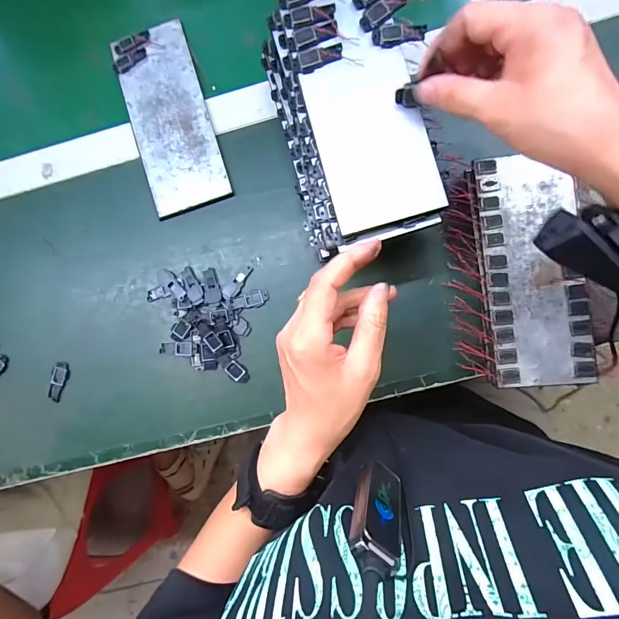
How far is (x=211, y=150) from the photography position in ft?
1.25

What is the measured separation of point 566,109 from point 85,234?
416 millimetres

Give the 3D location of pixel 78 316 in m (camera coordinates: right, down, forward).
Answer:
(-0.239, 0.007, 0.390)

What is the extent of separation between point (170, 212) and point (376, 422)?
288 mm

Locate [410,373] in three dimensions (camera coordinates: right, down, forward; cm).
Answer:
(9.6, 6.1, 35.9)

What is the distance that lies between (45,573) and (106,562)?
24.7 cm

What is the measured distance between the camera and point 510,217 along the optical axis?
0.33 m

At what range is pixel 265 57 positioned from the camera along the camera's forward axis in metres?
0.34

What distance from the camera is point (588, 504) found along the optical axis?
0.627ft

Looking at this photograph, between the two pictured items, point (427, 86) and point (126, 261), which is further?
point (126, 261)

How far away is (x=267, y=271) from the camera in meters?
0.38

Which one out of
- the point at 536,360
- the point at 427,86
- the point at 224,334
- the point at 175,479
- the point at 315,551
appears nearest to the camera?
the point at 315,551

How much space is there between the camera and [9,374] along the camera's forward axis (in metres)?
0.39

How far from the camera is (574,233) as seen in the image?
235 mm

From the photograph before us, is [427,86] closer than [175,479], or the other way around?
[427,86]

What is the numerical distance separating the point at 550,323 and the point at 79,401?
1.483 ft

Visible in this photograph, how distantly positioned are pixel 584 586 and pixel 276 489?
17.8cm

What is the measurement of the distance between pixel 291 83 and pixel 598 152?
0.22 meters

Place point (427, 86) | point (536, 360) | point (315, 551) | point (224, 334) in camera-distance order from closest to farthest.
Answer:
point (315, 551) → point (427, 86) → point (536, 360) → point (224, 334)

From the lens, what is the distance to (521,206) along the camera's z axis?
328 mm

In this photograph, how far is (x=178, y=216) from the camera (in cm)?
38.8

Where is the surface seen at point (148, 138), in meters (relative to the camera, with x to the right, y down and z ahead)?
(-0.166, -0.176, 0.388)
